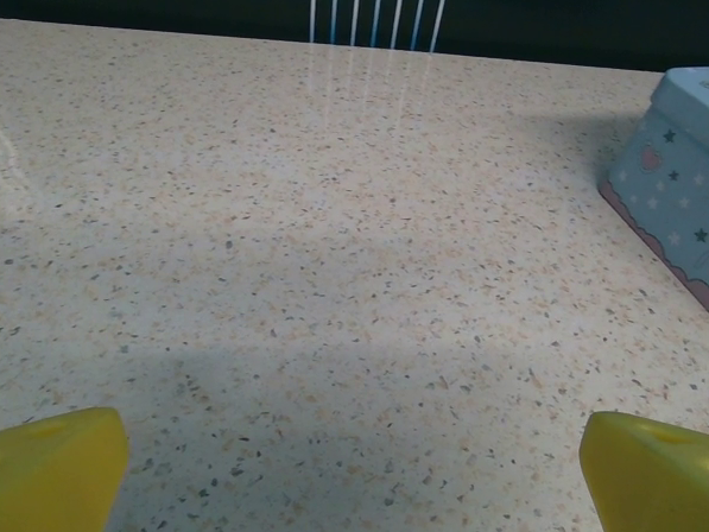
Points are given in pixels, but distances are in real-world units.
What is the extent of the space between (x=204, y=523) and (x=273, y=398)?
48 mm

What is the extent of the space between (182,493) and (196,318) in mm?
71

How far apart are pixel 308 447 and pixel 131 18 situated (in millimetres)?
403

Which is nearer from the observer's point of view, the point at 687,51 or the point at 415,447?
the point at 415,447

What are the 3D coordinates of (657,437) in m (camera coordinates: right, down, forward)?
(0.051, 0.029, 0.078)

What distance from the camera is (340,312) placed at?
0.209 metres

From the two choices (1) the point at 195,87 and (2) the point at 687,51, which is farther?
(2) the point at 687,51

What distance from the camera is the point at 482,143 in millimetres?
317

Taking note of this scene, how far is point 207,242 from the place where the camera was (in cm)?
22.9

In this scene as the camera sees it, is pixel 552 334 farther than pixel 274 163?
No

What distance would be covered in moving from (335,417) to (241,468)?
3.8 cm

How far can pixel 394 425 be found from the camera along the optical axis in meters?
0.176

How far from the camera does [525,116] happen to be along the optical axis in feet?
1.142

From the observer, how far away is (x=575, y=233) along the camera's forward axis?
263mm

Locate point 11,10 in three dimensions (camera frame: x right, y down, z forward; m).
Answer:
(-0.293, -0.218, 0.385)

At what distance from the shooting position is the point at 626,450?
80 mm

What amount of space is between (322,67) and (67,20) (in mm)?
232

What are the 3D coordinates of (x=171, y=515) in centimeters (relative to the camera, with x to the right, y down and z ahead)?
(-5.9, 8.1, 14.8)

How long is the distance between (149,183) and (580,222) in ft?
0.811

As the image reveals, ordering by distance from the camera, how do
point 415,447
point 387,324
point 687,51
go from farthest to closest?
point 687,51 > point 387,324 > point 415,447

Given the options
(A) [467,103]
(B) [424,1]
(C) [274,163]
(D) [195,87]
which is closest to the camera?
(C) [274,163]

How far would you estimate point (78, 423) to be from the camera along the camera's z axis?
0.265 feet

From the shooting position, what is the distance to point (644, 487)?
76mm
